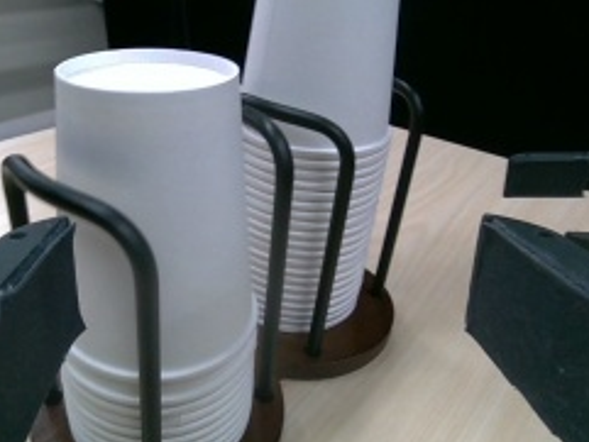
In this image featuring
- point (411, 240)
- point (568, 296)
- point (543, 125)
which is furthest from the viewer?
point (543, 125)

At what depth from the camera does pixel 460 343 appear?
11.84 inches

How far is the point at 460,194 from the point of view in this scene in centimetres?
46.5

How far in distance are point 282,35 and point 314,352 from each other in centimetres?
14.6

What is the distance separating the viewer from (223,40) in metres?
1.260

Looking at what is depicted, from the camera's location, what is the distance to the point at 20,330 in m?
0.070

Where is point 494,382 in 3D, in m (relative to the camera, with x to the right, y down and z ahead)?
(0.098, 0.080, 0.278)

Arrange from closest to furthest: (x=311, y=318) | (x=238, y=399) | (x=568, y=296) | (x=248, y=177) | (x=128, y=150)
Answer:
1. (x=568, y=296)
2. (x=128, y=150)
3. (x=238, y=399)
4. (x=248, y=177)
5. (x=311, y=318)

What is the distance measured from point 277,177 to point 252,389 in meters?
0.091

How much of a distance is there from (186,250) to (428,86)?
0.912m

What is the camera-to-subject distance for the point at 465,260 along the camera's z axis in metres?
0.374

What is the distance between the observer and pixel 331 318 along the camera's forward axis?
275 millimetres

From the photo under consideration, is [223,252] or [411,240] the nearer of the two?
[223,252]

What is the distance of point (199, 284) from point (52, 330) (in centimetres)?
8.2

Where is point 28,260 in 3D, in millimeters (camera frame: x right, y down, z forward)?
(-40, 6, 75)

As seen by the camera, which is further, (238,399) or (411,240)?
(411,240)

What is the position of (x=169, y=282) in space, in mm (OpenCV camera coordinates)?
(-38, 19, 158)

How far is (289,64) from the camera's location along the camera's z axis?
0.214m

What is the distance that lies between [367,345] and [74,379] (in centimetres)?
14.6

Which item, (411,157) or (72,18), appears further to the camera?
(72,18)

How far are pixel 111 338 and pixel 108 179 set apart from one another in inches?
2.19

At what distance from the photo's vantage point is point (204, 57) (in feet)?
0.553

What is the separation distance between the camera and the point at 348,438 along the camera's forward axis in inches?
9.30
